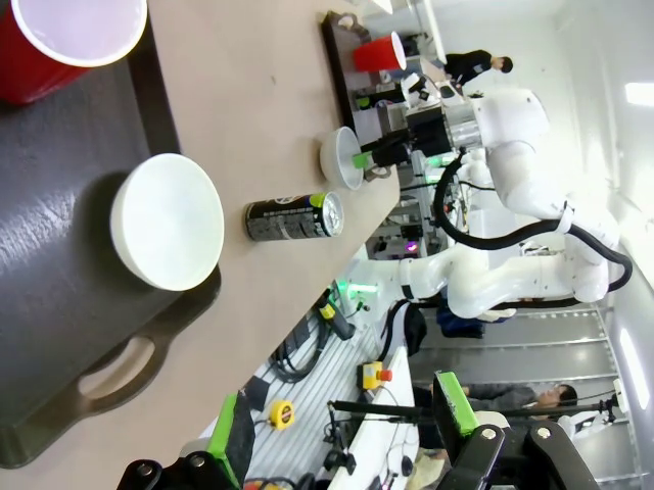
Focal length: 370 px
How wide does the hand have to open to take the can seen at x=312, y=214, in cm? My estimate is 4.7cm.
